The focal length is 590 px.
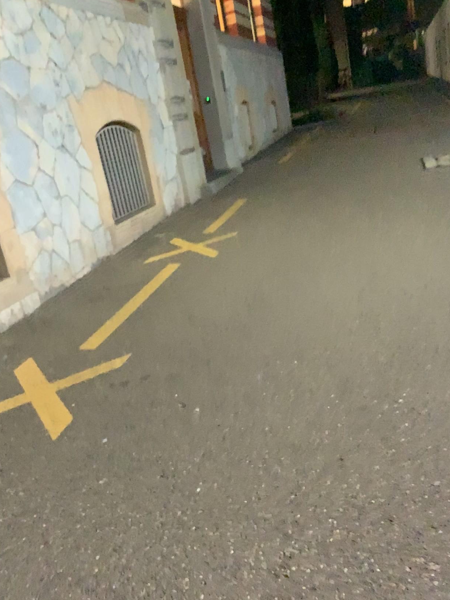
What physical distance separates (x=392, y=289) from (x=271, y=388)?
58.2 inches

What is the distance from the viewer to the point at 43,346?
4.31m

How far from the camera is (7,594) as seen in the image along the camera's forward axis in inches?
80.0

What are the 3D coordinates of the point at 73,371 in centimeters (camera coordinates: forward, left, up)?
(373, 96, -46)

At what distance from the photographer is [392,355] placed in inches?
126

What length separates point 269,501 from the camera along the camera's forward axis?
7.40ft

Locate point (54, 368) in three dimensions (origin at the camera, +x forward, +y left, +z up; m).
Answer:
(3.85, 1.11, -0.45)

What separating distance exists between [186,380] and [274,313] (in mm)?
990

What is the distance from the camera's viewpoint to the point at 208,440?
2.75 meters

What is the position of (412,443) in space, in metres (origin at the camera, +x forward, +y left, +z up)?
(2.45, -0.79, -0.60)

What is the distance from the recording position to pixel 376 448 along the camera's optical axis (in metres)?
2.46

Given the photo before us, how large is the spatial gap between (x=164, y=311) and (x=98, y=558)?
253cm

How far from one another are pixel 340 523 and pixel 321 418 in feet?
2.34

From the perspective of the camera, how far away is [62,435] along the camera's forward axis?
303cm

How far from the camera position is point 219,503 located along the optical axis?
2292 millimetres

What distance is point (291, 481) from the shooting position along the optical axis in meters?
2.35

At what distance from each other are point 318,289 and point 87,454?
2.25 m

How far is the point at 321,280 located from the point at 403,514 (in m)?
2.66
